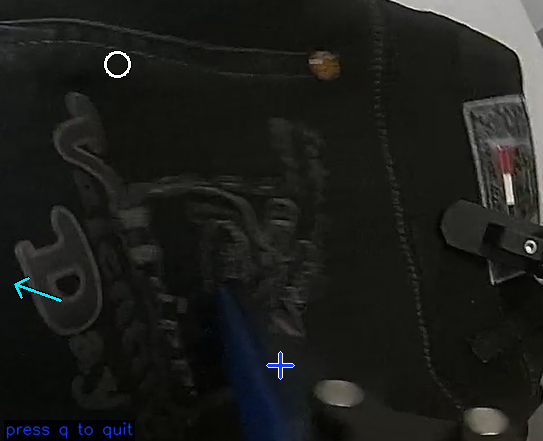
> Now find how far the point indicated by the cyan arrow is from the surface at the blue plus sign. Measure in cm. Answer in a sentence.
Going straight from the surface at the blue plus sign to the point indicated by the cyan arrow covers 5.4cm.
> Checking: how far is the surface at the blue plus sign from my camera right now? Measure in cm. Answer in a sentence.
Looking through the camera, the surface at the blue plus sign is about 9.4cm away.
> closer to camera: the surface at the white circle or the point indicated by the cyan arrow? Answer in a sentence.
Between the point indicated by the cyan arrow and the surface at the white circle, the nearer to the camera turns out to be the point indicated by the cyan arrow.
